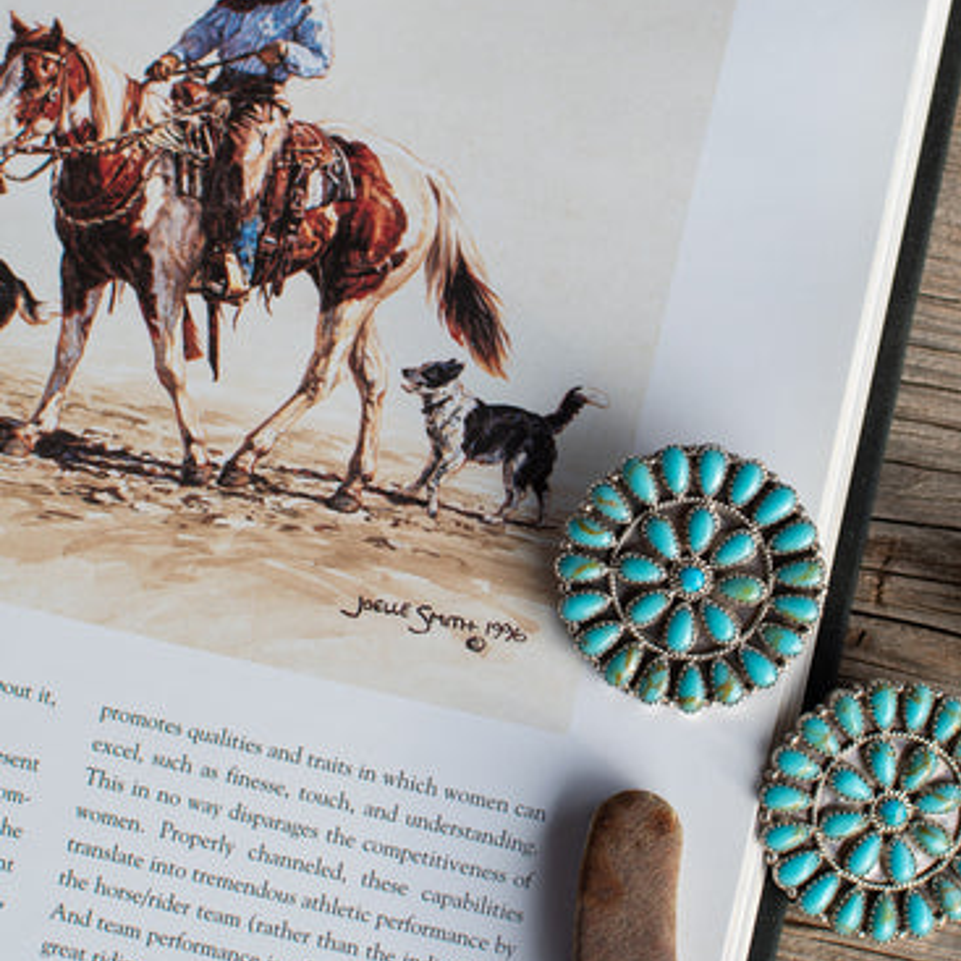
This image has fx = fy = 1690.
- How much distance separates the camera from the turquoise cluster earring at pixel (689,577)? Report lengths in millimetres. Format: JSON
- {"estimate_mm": 262}
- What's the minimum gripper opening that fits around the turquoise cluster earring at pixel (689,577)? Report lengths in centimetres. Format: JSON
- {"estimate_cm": 4.1}
